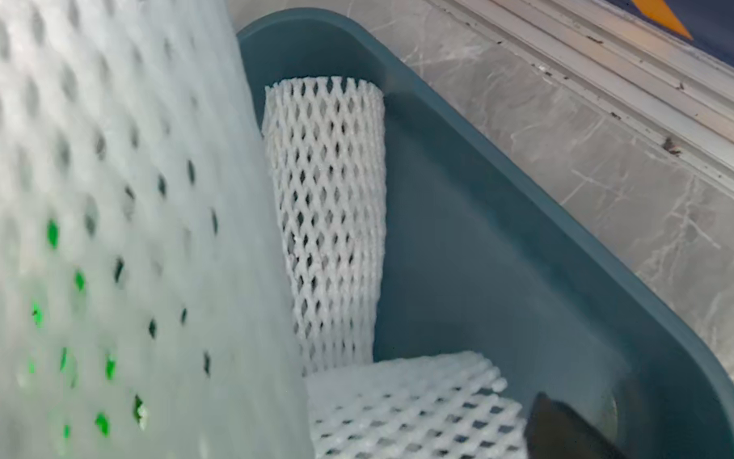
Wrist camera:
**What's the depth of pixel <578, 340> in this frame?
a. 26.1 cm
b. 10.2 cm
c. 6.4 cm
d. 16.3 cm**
a

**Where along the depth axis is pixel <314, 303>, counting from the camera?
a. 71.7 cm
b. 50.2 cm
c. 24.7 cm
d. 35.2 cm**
c

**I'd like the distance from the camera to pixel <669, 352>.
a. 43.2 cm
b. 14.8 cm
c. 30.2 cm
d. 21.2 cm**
d

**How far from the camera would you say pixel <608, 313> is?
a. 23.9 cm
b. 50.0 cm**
a

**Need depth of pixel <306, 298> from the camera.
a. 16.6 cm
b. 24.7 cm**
b

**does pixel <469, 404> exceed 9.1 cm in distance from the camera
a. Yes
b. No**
a

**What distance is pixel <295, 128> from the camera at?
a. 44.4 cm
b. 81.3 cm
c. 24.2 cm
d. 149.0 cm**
c

